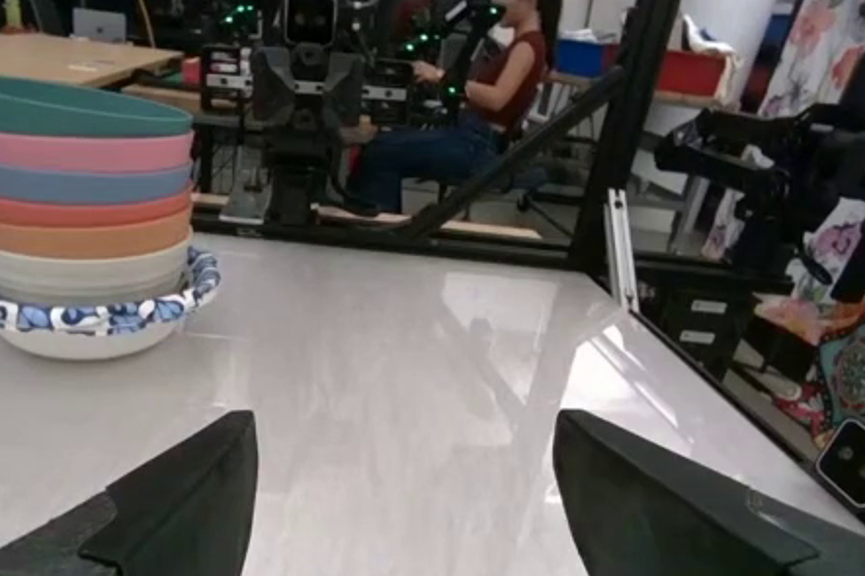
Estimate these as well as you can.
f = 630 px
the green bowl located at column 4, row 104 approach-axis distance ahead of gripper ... 29.6 cm
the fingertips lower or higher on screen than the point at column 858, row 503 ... higher
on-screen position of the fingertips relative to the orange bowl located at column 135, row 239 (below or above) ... below
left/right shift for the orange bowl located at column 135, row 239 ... left by 15.4 cm
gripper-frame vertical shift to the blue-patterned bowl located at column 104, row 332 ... down by 9.0 cm
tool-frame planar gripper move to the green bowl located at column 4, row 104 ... left by 21.4 cm; up by 5.6 cm
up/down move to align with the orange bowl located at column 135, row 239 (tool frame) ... down by 3.0 cm
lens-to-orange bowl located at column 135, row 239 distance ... 42.5 cm
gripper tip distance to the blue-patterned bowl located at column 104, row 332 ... 36.1 cm
